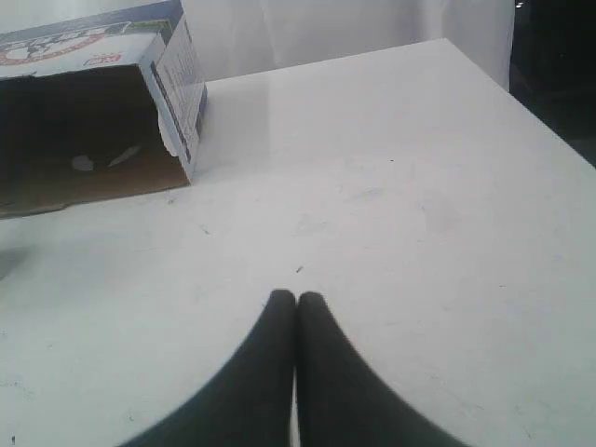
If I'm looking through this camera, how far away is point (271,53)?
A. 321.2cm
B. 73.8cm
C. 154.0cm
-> B
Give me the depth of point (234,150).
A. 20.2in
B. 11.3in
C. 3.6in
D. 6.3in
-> A
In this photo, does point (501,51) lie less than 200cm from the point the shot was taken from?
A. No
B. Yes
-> B
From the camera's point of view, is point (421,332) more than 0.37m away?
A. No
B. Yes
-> A
